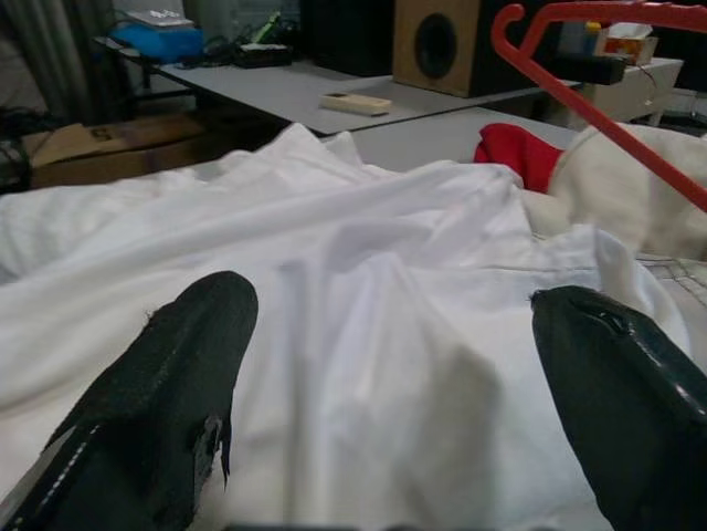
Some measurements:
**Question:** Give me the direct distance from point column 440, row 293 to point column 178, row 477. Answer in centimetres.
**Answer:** 11.0cm

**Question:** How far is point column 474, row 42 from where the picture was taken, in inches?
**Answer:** 30.7in

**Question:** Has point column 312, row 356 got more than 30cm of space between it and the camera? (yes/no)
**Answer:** No

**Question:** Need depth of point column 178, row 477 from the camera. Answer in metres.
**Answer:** 0.068m

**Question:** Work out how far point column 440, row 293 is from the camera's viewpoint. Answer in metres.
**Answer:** 0.160m

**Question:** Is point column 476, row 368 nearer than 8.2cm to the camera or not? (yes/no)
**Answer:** No

